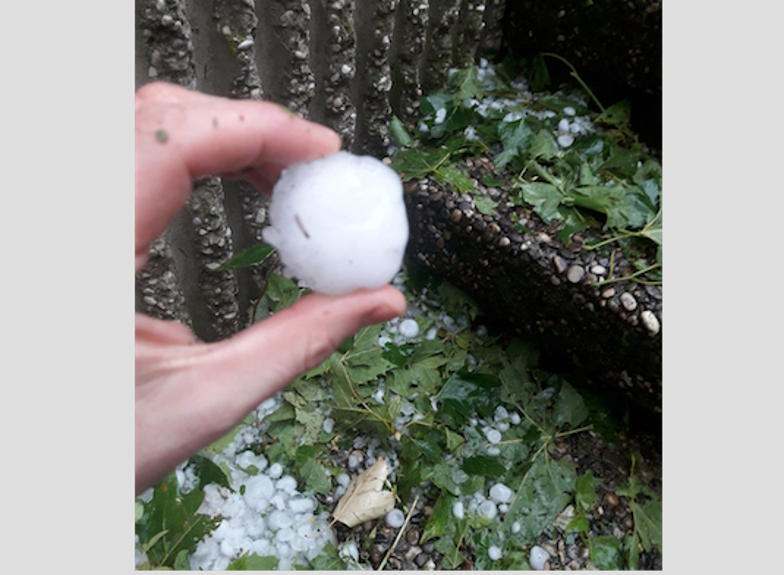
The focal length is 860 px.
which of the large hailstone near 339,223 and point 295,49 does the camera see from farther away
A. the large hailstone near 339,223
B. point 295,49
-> B
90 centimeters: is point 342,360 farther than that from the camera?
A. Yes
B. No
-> B
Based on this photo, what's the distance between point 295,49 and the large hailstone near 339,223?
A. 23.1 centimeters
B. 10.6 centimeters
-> B
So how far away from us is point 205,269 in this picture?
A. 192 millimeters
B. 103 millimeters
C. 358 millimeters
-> C
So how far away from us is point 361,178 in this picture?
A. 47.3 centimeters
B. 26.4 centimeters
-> B
